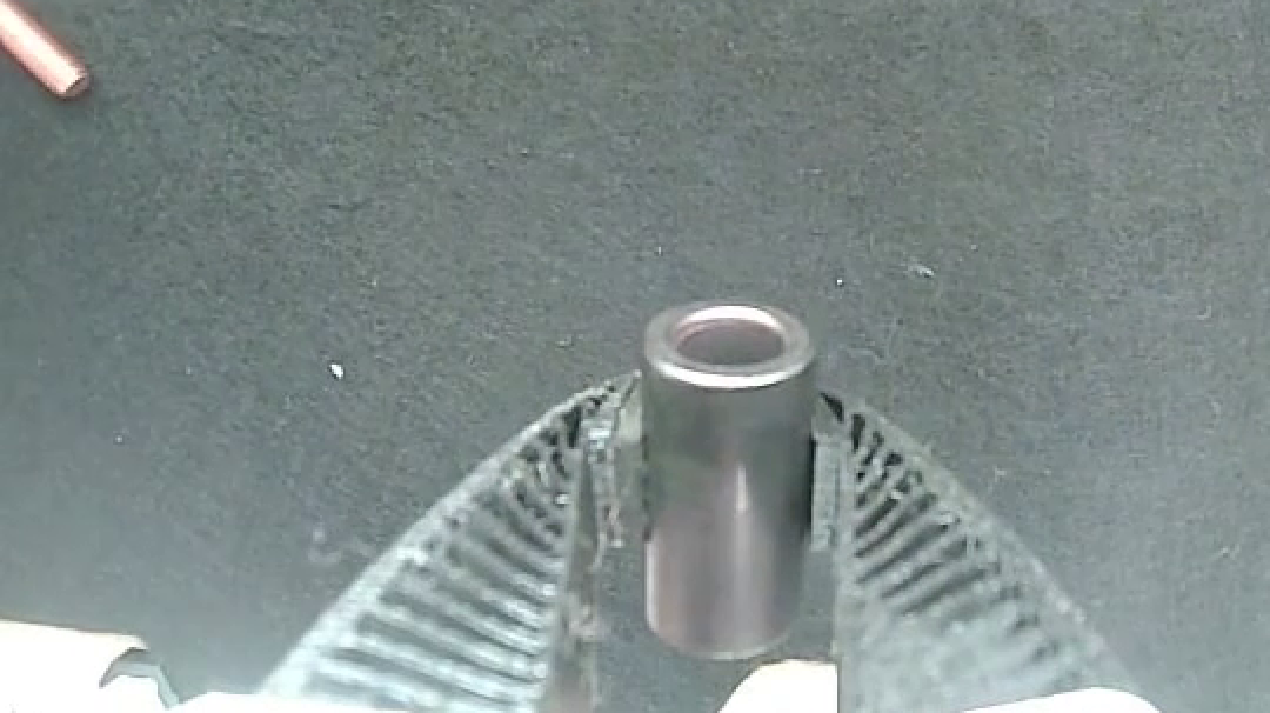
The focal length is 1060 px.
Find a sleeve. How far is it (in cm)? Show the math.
Location: (720, 485)
Opposite edges: (645, 481), (812, 481)
Size in pixels = 812 - 645 = 167 px
Real size ~ 1.9 cm
Depth = focal length * real size / size in pixels = 1060 * 1.9 / 167 = 12.1 cm
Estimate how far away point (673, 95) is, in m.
0.259
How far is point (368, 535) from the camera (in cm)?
28.1
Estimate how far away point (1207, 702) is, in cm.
25.1
